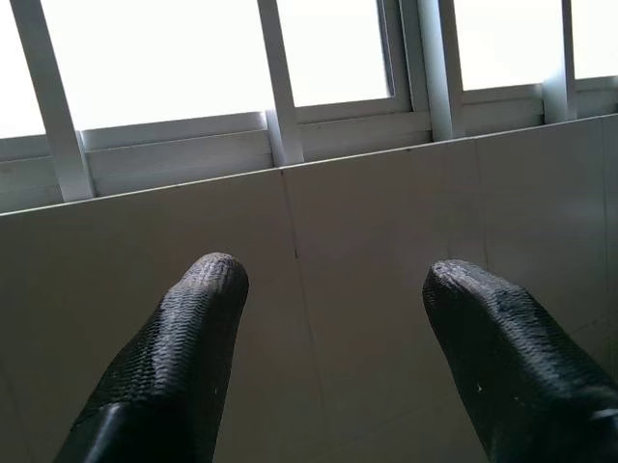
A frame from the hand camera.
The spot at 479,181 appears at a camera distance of 37.6cm.
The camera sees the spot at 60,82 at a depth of 28.3cm.
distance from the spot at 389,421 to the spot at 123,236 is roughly 28.0cm
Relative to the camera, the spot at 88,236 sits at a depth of 24.7cm.
